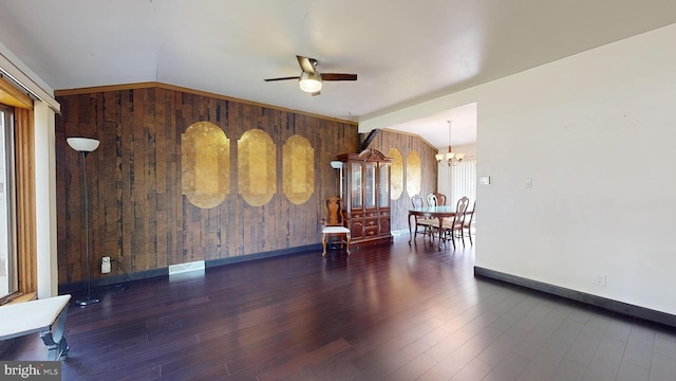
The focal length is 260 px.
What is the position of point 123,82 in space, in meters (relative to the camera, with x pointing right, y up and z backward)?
(-2.78, 1.40, -3.32)

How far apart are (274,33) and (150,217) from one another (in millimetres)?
3030

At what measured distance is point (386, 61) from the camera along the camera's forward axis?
293cm

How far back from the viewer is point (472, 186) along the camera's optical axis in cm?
720

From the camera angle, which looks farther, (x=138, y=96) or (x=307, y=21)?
(x=138, y=96)

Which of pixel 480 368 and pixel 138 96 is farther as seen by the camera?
pixel 138 96

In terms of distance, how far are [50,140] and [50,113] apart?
0.87 ft

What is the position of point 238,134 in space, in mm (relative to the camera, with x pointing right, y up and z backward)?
(-1668, 927, -4293)

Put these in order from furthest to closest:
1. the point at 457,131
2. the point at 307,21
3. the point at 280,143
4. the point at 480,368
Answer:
the point at 457,131 → the point at 280,143 → the point at 307,21 → the point at 480,368

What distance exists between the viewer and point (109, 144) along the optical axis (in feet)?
11.1

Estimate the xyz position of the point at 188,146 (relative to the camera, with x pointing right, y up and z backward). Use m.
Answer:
(-2.26, 0.66, -3.88)

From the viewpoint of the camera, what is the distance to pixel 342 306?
2.69 metres

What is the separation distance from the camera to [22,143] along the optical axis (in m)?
2.41

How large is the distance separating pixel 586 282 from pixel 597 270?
0.17 metres

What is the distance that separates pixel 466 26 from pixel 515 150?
1.77 metres

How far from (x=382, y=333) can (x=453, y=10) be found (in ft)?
8.82

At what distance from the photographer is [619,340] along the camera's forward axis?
209 cm

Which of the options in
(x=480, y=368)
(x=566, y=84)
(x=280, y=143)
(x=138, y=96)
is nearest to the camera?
(x=480, y=368)

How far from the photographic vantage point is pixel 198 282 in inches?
136

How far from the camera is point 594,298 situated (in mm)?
2693

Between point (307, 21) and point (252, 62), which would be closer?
point (307, 21)

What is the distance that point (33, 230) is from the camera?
243 centimetres

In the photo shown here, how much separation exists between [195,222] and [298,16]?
3261mm
